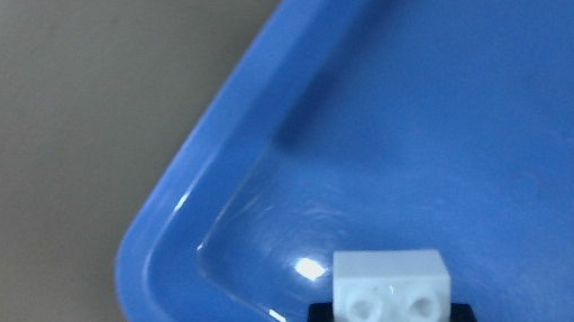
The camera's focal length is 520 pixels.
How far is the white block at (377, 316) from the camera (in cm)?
14.7
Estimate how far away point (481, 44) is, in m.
0.23
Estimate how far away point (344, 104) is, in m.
0.23
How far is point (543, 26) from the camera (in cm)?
22.5
